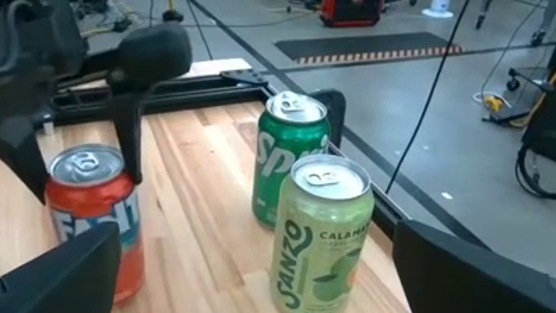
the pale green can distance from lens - 12.2 inches.
